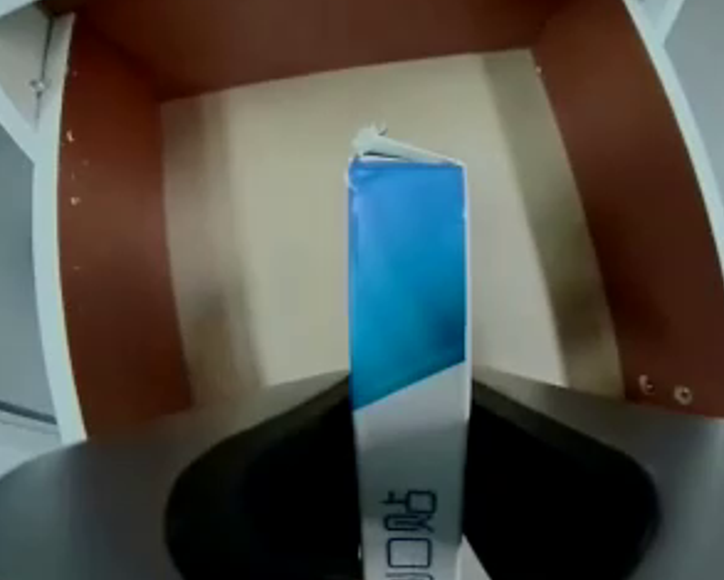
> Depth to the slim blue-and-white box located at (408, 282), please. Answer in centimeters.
The depth is 7.7 cm.
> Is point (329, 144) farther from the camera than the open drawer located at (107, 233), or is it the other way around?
I'd go with point (329, 144).
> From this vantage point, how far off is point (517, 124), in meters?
Maybe 0.224 m.
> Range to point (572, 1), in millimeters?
Point (572, 1) sits about 157 mm away.
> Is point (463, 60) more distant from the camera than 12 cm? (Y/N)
Y
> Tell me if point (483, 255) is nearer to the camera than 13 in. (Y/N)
Y
